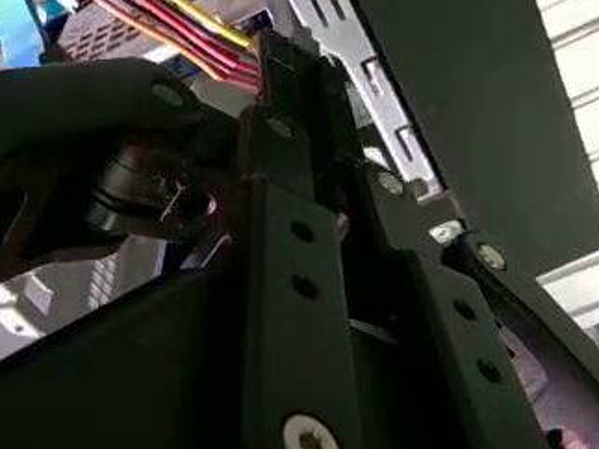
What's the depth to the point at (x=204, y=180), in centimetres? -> Roughly 11.3 centimetres.
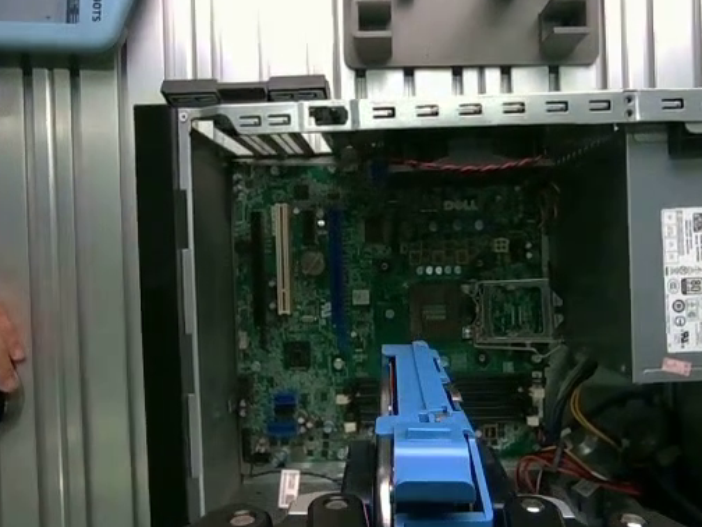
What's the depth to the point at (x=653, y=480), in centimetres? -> Roughly 41.2 centimetres.
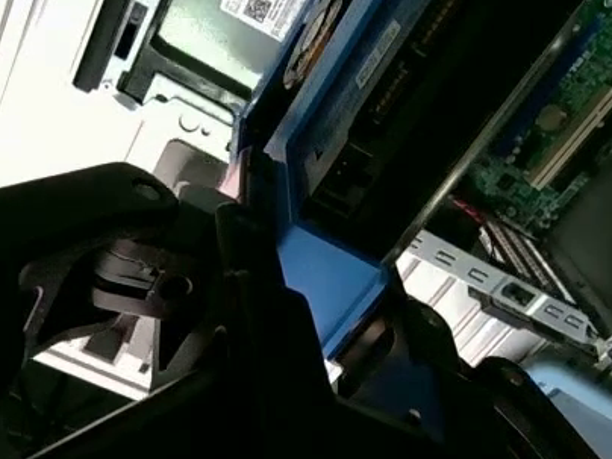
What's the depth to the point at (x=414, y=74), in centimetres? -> Roughly 12.6 centimetres.
